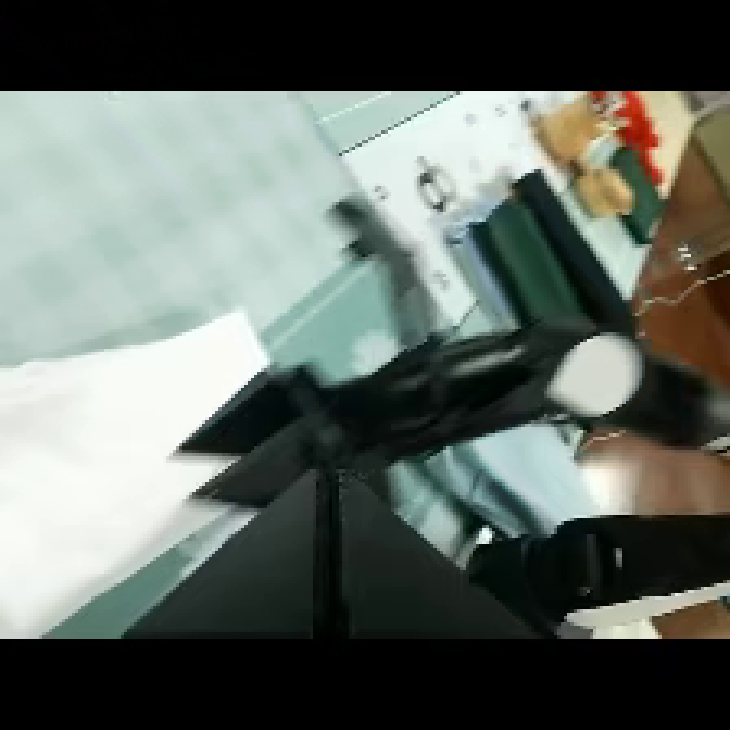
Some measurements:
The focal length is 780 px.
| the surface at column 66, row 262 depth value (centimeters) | 63 |
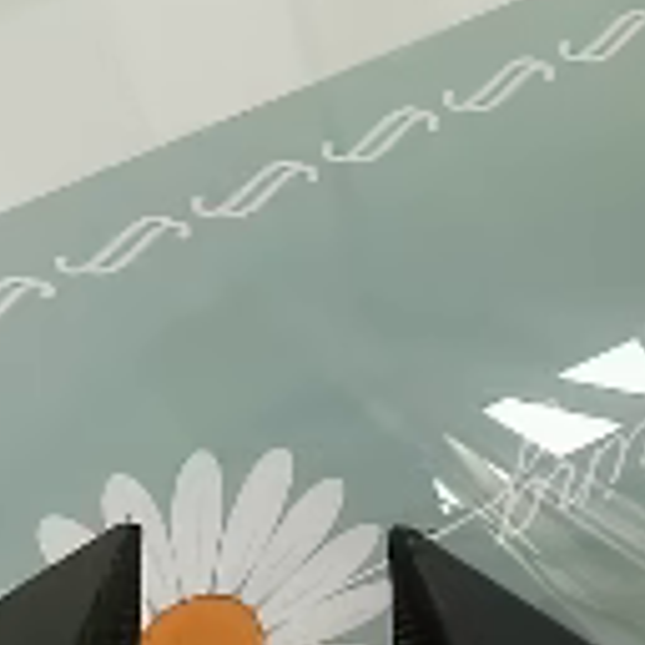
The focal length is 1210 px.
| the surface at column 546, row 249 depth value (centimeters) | 34 |
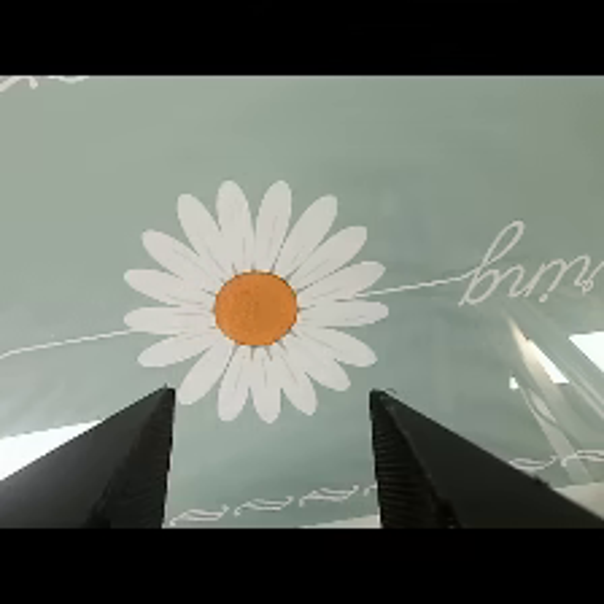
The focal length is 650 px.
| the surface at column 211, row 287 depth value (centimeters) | 29 |
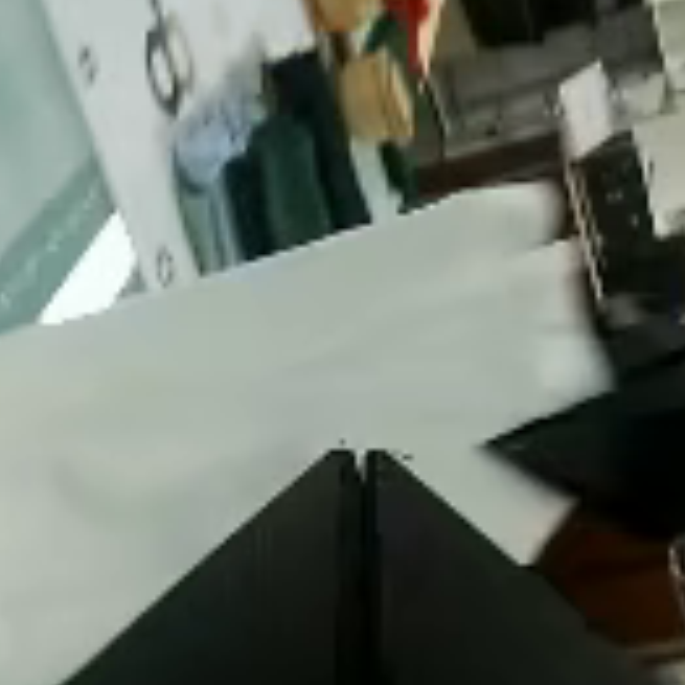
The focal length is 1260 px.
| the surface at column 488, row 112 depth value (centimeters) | 454 |
